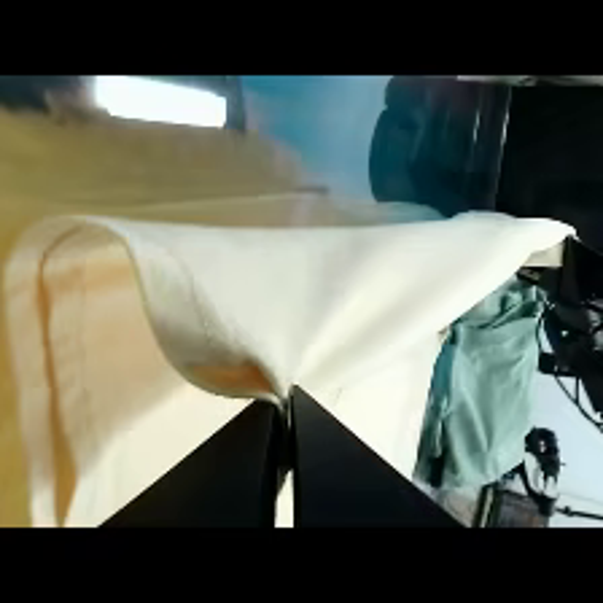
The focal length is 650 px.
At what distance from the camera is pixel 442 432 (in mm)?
1011

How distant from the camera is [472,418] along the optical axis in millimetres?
1000

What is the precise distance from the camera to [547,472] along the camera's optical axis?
2919mm

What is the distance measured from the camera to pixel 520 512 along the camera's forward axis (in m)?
3.15

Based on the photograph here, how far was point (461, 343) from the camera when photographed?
95.4cm

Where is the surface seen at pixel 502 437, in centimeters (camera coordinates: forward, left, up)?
(103.2, -35.3, -20.1)

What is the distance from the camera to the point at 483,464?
1043 millimetres

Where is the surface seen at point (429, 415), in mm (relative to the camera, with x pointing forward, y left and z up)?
(979, -224, -158)

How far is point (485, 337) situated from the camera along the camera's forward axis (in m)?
0.97

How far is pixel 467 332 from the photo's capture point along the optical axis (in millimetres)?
962

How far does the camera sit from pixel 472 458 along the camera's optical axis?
40.70 inches

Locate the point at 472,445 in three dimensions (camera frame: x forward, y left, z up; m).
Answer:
(1.022, -0.302, -0.212)
